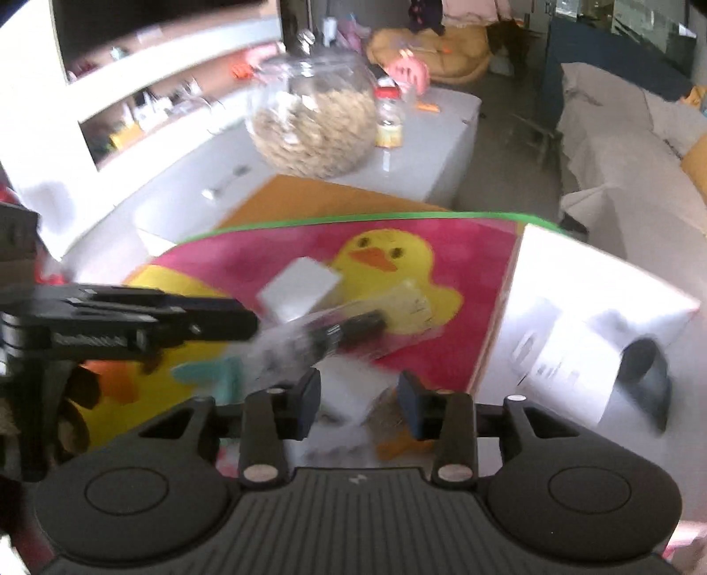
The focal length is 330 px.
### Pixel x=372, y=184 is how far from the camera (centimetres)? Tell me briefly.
Estimated at 63.3 centimeters.

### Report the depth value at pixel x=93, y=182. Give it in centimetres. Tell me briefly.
It's roughly 126.5 centimeters from the lens.

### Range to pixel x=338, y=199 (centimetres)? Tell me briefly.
Depth: 38.8 centimeters.

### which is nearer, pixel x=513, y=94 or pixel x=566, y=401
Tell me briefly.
Pixel x=566, y=401, it seems.

